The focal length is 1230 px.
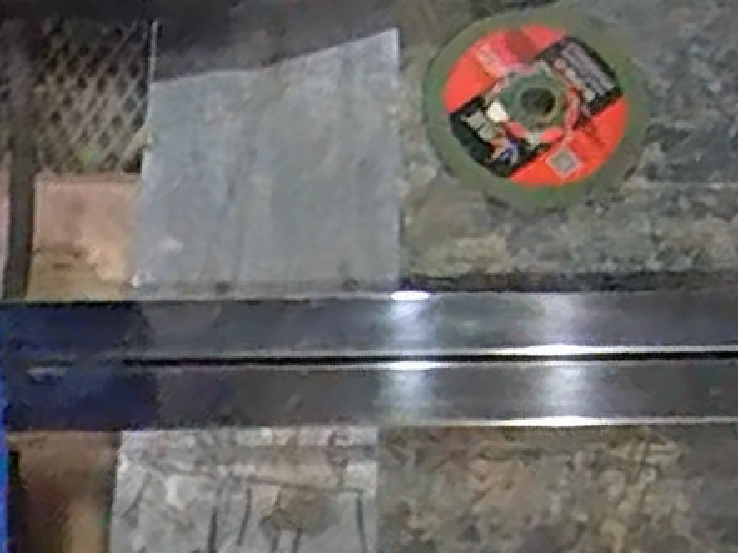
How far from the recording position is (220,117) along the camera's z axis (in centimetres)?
54.5

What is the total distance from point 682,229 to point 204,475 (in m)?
0.230

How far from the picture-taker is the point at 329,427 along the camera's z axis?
48.0cm

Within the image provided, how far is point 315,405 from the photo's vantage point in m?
0.471

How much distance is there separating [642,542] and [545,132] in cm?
18.2

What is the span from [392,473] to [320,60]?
0.190m

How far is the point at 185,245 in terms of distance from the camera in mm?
525

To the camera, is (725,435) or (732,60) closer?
(725,435)

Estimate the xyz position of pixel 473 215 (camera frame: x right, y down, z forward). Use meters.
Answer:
(0.046, -0.027, 0.535)

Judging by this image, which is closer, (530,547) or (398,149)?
(530,547)

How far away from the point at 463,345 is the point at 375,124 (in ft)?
0.397

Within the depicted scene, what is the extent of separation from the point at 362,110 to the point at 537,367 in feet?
0.487

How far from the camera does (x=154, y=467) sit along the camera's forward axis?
0.489 meters

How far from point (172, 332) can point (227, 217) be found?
0.073 m

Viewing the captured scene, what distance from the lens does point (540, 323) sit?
480 mm

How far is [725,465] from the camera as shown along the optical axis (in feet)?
1.629

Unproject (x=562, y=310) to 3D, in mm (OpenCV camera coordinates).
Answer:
(77, 13, 485)

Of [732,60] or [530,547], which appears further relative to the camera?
[732,60]

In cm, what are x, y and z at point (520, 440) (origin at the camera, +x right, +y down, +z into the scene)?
(6.1, 6.6, 49.7)

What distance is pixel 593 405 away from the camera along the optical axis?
466 mm

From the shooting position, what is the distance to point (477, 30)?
1.857ft
